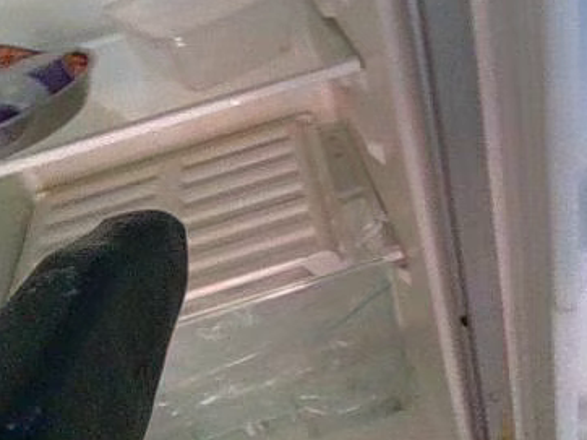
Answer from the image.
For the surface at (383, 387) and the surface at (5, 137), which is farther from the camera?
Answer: Measured from the camera, the farther of the surface at (383, 387) and the surface at (5, 137) is the surface at (383, 387).
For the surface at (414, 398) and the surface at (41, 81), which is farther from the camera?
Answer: Measured from the camera, the farther of the surface at (414, 398) and the surface at (41, 81) is the surface at (414, 398).
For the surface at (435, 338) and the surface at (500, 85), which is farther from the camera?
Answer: Measured from the camera, the farther of the surface at (435, 338) and the surface at (500, 85) is the surface at (435, 338).
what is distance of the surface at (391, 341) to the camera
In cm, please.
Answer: The estimated depth of the surface at (391, 341) from the camera is 63.7 cm.
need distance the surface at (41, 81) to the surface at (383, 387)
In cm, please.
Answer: The straight-line distance between the surface at (41, 81) and the surface at (383, 387) is 42.5 cm.
